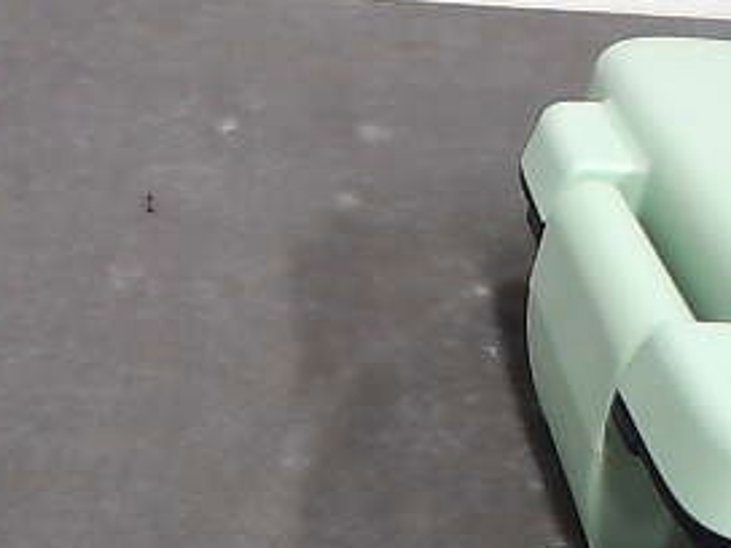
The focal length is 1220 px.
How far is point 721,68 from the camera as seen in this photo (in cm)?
37.5

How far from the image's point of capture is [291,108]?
0.548 metres

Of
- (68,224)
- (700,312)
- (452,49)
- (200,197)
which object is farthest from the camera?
(452,49)

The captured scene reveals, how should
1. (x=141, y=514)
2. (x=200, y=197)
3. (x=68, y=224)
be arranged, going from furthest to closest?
(x=200, y=197) > (x=68, y=224) > (x=141, y=514)

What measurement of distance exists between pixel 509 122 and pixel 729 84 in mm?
199

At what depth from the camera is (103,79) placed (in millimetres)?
559

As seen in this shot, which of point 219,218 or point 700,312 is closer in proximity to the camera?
point 700,312

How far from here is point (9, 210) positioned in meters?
0.436

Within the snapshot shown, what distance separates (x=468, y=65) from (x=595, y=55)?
0.243 ft

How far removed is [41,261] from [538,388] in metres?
0.174

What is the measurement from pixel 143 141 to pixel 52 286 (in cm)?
12.4

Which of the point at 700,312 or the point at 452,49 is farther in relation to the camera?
the point at 452,49

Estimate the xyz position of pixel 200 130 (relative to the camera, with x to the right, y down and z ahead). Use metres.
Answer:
(-0.070, -0.060, 0.517)

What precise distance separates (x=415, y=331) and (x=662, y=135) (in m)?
0.104

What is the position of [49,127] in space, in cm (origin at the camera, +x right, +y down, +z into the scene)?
(-13.0, -6.0, 50.4)

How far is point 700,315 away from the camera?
28.2 cm

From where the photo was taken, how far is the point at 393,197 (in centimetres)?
47.9

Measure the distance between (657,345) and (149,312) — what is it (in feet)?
0.603

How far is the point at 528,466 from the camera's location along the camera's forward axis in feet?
1.108

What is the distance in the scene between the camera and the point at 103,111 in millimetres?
524

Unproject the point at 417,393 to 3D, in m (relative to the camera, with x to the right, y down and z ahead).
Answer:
(0.016, 0.036, 0.363)

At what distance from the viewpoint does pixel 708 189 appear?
0.997 feet

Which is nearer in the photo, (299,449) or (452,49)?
(299,449)
